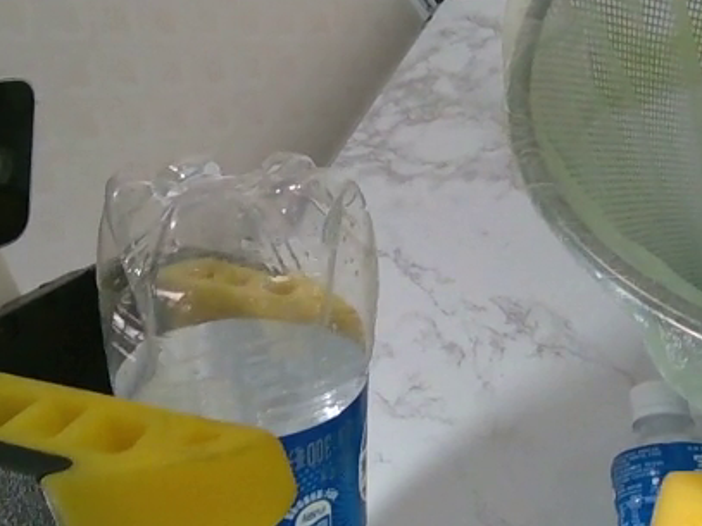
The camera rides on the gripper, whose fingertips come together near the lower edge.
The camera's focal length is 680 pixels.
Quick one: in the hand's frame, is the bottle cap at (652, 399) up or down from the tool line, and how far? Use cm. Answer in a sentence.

It's 17.2 cm down in the gripper's frame.

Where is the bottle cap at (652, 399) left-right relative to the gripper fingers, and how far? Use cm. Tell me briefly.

Approximately 19.0 cm to the right.

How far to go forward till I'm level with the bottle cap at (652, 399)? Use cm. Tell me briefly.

Approximately 24.8 cm.

